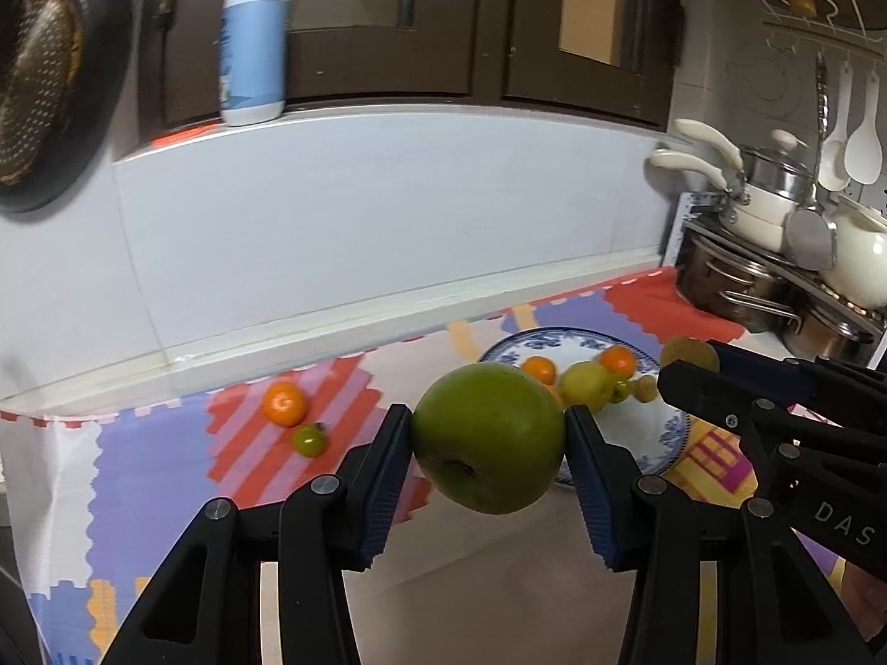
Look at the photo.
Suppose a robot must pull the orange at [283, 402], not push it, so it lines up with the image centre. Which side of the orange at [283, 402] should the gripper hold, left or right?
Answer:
right
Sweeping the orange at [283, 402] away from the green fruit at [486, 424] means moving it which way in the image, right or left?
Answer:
left
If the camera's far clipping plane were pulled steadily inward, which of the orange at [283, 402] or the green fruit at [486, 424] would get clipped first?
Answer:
the orange
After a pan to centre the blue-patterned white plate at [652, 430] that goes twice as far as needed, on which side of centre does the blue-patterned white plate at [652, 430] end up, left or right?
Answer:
left
